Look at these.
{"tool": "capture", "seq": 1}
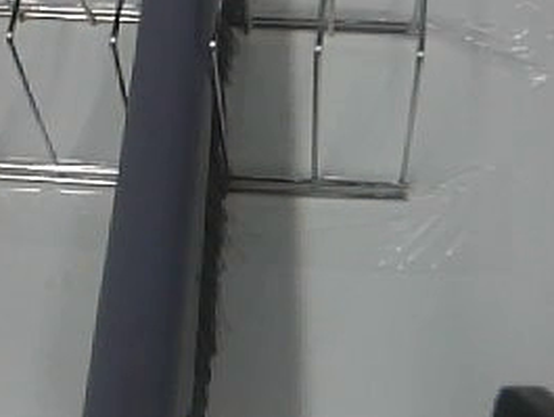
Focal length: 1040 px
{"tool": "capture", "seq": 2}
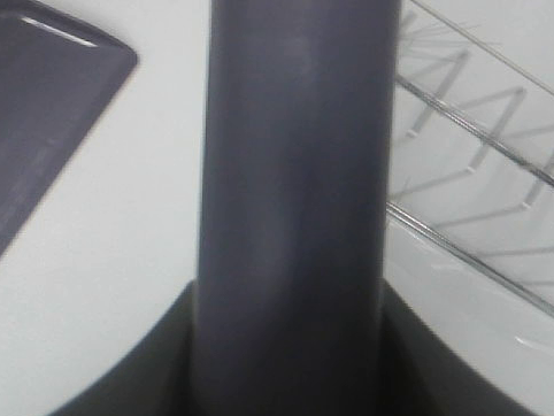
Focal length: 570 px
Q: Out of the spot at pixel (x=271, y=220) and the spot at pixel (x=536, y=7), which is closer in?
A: the spot at pixel (x=271, y=220)
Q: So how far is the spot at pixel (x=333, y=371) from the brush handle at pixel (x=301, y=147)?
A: around 0.036 m
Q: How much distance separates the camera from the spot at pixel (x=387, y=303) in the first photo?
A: around 0.441 m
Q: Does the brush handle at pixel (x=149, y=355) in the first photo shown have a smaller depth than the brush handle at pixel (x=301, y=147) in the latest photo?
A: nope
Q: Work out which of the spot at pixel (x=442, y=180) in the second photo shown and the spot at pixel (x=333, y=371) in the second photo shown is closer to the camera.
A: the spot at pixel (x=333, y=371) in the second photo shown
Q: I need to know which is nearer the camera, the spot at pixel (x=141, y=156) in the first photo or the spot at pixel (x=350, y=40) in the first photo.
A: the spot at pixel (x=141, y=156) in the first photo
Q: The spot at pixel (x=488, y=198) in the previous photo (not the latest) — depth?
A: around 0.460 m
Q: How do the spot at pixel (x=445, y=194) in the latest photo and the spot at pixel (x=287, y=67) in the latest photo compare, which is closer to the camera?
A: the spot at pixel (x=287, y=67) in the latest photo
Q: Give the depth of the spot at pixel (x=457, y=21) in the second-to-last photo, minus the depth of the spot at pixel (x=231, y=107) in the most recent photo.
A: 0.404 m
